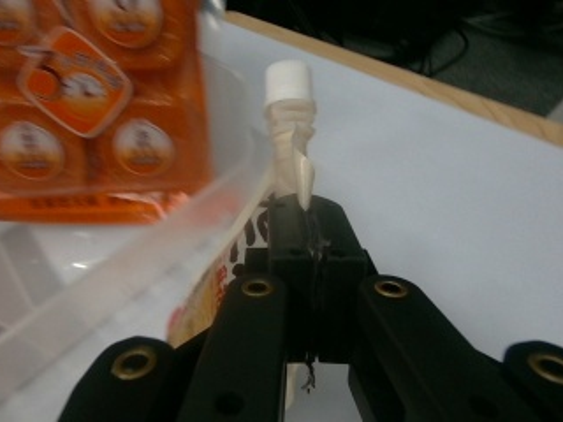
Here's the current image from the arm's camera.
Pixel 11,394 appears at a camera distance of 7.8 inches.
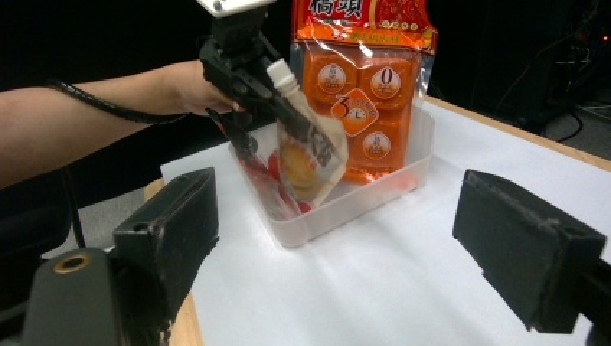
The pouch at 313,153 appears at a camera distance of 11.1 inches.
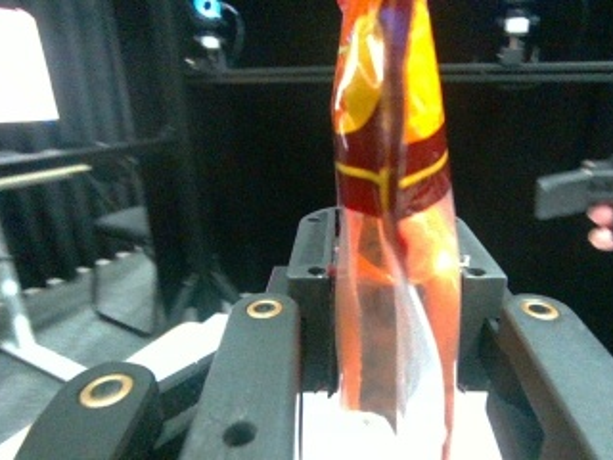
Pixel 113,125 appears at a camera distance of 92.2 inches.
